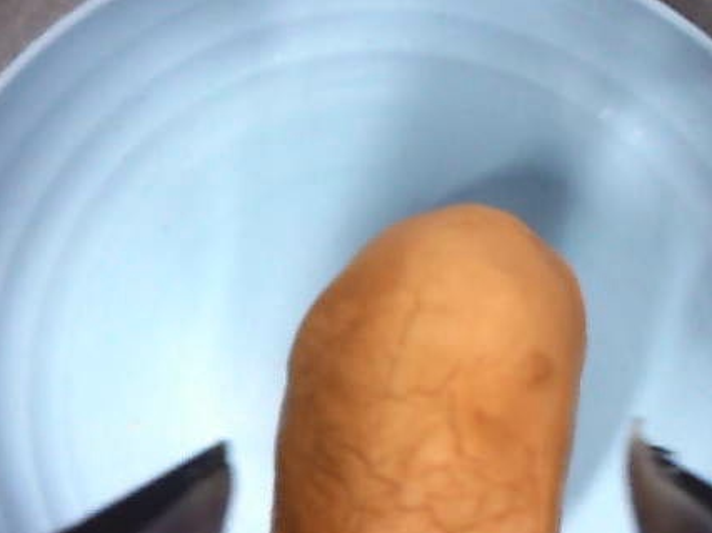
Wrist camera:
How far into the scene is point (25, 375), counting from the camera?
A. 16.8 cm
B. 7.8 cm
A

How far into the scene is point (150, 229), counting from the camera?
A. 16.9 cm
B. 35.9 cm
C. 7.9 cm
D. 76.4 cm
A

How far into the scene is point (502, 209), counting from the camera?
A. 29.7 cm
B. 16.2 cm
B

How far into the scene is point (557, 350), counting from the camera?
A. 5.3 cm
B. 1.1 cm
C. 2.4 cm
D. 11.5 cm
D

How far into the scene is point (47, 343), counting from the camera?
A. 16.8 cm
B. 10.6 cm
A

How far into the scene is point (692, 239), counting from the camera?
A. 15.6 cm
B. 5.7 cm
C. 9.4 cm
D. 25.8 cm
A

